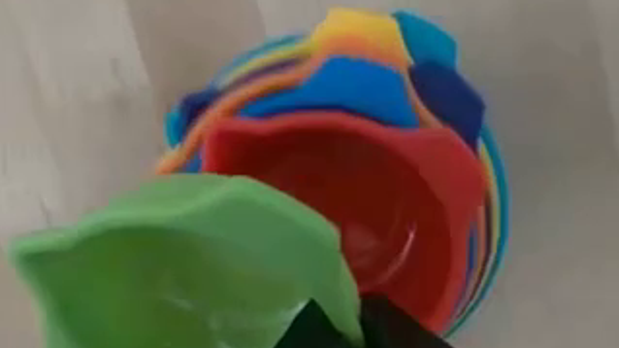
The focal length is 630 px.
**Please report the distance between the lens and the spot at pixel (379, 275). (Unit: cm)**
11.5 centimetres

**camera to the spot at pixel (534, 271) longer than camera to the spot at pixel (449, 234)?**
Yep

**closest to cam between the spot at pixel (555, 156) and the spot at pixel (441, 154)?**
The spot at pixel (441, 154)

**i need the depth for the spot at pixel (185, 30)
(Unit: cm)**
21.1 centimetres

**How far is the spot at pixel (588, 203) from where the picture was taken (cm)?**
18.7 centimetres

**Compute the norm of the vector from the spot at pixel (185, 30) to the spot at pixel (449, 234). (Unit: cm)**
13.3 centimetres

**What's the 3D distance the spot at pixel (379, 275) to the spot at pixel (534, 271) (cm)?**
10.0 centimetres

